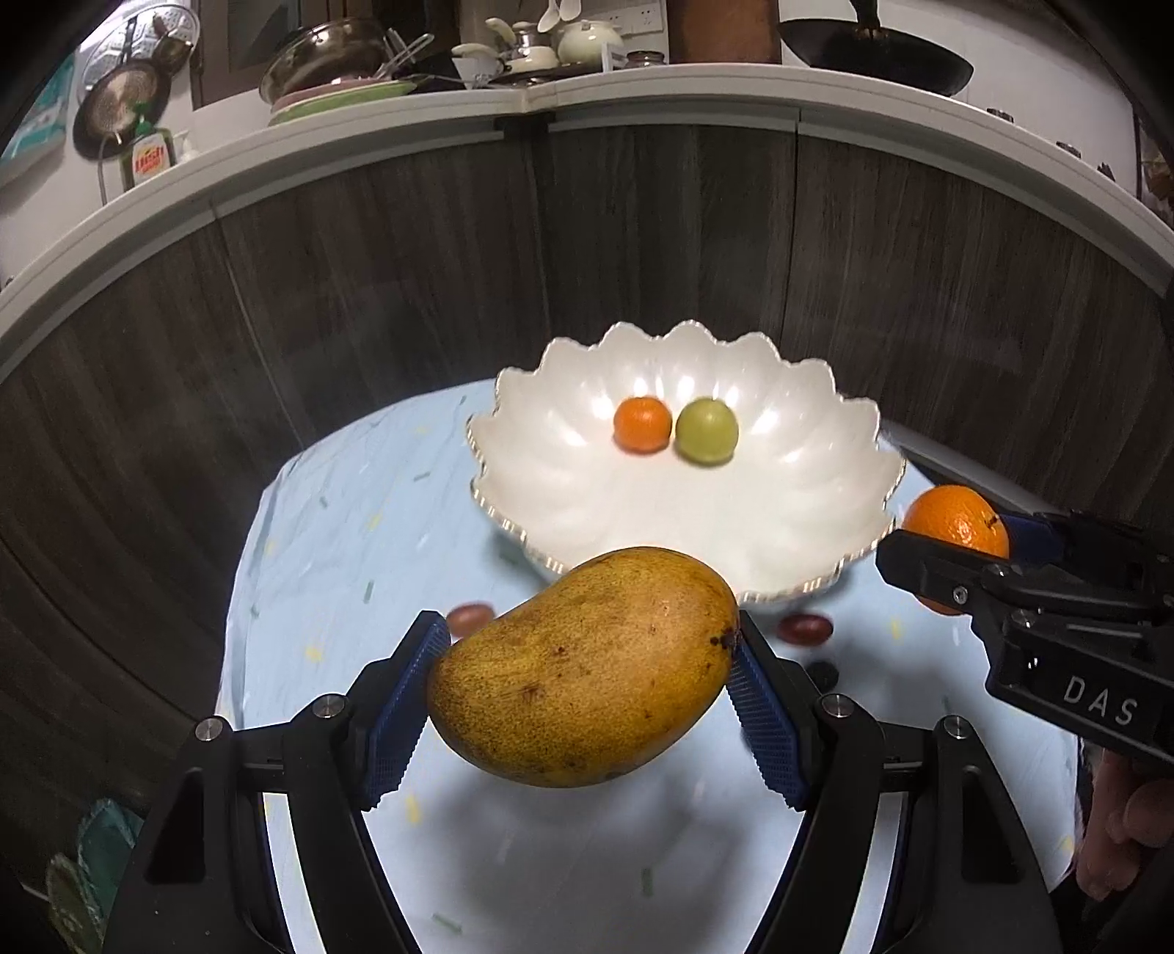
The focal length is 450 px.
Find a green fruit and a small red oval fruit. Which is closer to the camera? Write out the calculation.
Green fruit: at (706, 425), depth ≈ 31.1 cm
Small red oval fruit: at (800, 627), depth ≈ 22.4 cm
Comparison: 22.4 < 31.1
Answer: small red oval fruit
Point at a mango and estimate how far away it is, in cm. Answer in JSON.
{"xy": [577, 687], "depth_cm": 8.3}
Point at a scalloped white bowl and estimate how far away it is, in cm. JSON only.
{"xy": [776, 518], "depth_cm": 28.9}
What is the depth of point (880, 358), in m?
0.407
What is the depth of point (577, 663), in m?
0.085
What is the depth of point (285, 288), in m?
0.365
